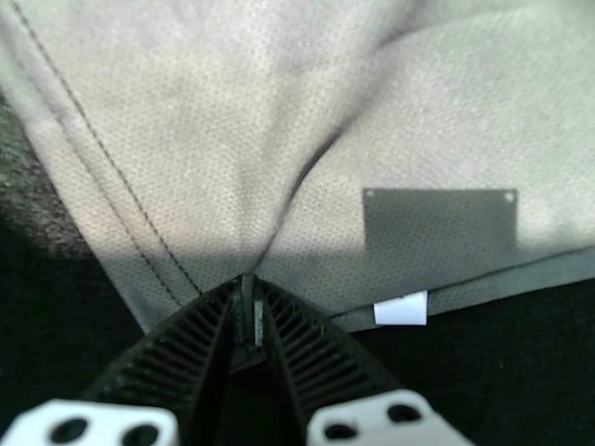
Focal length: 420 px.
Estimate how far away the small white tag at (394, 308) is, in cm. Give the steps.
Physical span ≈ 1.6 cm
Endpoints: (374, 308), (426, 308)
Apparent span = 426 − 374 = 52 px
Depth = focal length × physical span / apparent span = 420 × 1.6 / 52 = 12.9 cm
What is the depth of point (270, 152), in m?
0.13
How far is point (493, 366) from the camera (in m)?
0.14
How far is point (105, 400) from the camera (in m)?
0.08
